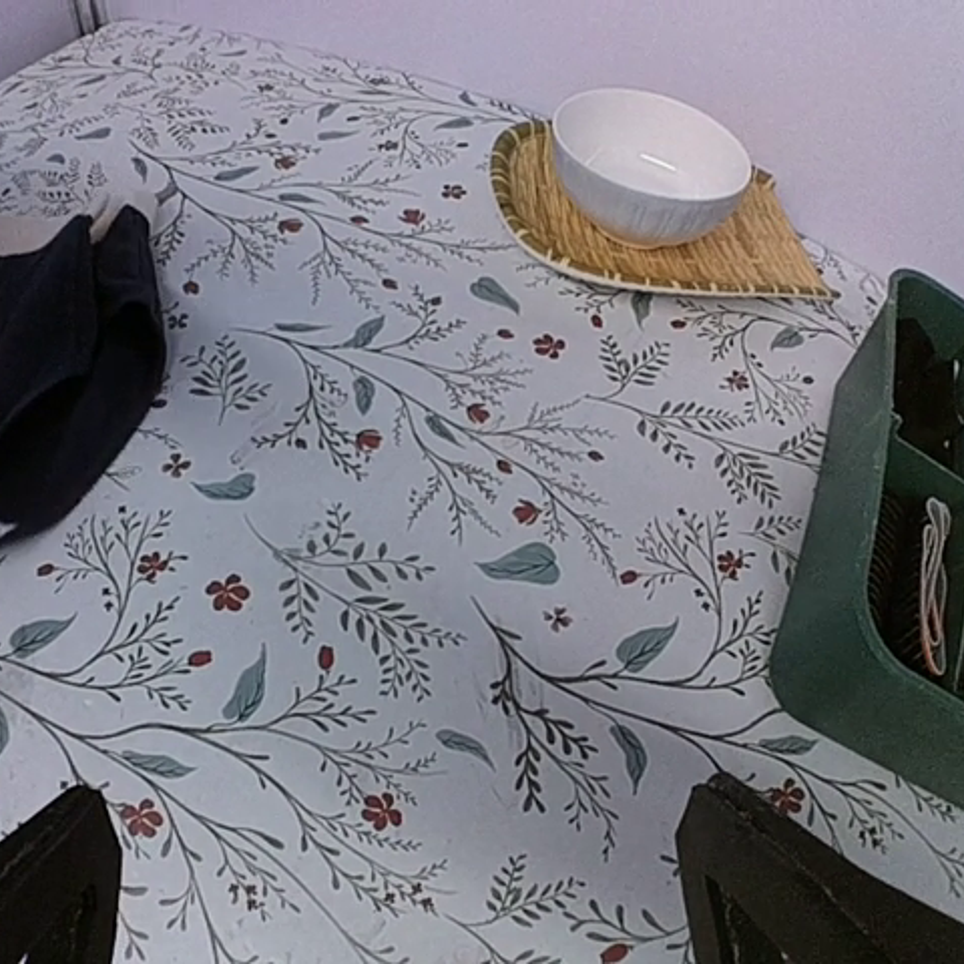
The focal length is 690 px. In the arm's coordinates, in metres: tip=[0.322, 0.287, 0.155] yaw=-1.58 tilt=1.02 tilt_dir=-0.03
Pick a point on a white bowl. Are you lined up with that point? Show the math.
White bowl: at (653, 169)
Where the gripper would land if lowered straight down: (389, 853)
Gap right in the image ≈ 0.170 m
Gap up in the image ≈ 0.353 m
Image right, in the arm's axes = (cos(yaw), sin(yaw)) = (cos(-1.58), sin(-1.58)) = (-0.009, -1.000)
Image up, in the arm's axes = (-sin(yaw), cos(yaw)) = (1.000, -0.009)
Move = gap right × image right + gap up × image up = 0.170 × (-0.009, -1.000) + 0.353 × (1.000, -0.009) = (0.351, -0.173) m
Goal = tip + move = (0.322, 0.287) + (0.351, -0.173) = (0.673, 0.114) m
Distance to move = √(0.351² + (-0.173)²) = 0.391 m
Lined up (within 0.02 m)? 0.391 ≥ 0.02, so no
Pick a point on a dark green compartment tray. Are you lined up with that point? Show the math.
Dark green compartment tray: at (952, 734)
Where the gripper would land if lowered straight down: (389, 853)
Gap right in the image ≈ 0.198 m
Gap up in the image ≈ 0.007 m
Image right, in the arm's axes = (cos(yaw), sin(yaw)) = (cos(-1.58), sin(-1.58)) = (-0.009, -1.000)
Image up, in the arm's axes = (-sin(yaw), cos(yaw)) = (1.000, -0.009)
Move = gap right × image right + gap up × image up = 0.198 × (-0.009, -1.000) + 0.007 × (1.000, -0.009) = (0.005, -0.198) m
Goal = tip + move = (0.322, 0.287) + (0.005, -0.198) = (0.327, 0.089) m
Distance to move = √(0.005² + (-0.198)²) = 0.198 m
Lined up (within 0.02 m)? 0.198 ≥ 0.02, so no
